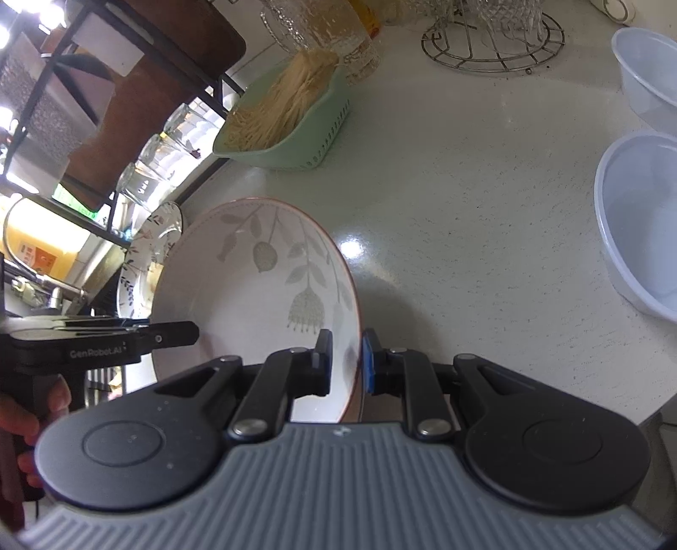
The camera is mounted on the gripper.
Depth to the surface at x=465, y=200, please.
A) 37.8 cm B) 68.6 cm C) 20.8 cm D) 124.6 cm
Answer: C) 20.8 cm
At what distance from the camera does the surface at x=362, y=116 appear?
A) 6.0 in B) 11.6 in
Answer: B) 11.6 in
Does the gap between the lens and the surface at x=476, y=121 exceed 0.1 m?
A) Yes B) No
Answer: A) Yes
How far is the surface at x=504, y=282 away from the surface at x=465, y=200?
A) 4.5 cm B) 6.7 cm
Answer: B) 6.7 cm
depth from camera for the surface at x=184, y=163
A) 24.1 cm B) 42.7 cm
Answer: B) 42.7 cm
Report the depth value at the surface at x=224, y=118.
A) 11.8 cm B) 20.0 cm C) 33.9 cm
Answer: C) 33.9 cm
